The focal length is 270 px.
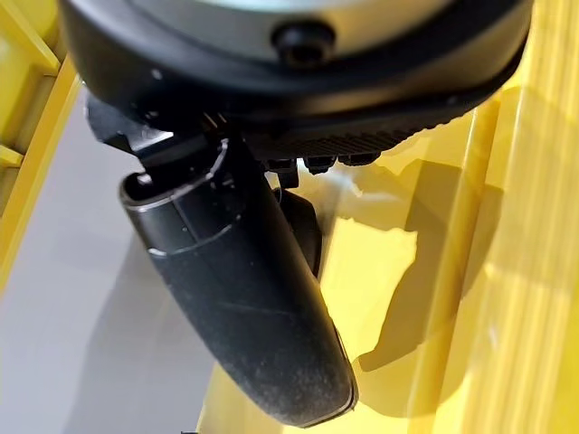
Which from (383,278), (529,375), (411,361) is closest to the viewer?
(529,375)

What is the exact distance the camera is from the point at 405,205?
0.130 m

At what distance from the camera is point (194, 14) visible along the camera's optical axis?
42mm

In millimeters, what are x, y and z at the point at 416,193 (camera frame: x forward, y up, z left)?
(125, 15, -59)

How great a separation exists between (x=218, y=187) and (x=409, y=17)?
4.2cm

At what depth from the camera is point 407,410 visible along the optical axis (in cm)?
9.7

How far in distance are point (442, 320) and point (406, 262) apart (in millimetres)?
29

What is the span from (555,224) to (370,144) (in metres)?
0.069

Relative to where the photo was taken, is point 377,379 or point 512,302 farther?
point 377,379

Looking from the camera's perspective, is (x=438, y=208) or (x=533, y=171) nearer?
(x=533, y=171)

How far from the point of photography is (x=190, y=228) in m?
0.052

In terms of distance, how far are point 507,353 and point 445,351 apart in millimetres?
17

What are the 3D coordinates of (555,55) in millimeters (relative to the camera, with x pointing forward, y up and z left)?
(92, 59, -92)

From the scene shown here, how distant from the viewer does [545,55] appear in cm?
9.2

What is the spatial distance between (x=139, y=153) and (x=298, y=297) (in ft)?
0.149

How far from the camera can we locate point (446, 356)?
0.091 metres

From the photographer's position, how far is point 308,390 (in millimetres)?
72

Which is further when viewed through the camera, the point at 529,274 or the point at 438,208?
the point at 438,208

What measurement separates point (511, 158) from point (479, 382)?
0.235 ft

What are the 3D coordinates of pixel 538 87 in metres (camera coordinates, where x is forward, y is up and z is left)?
(0.092, 0.047, -0.085)

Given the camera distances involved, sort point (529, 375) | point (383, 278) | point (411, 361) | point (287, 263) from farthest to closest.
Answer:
point (383, 278) → point (411, 361) → point (529, 375) → point (287, 263)

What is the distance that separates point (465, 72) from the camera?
0.168ft

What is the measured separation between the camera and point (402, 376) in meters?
0.104
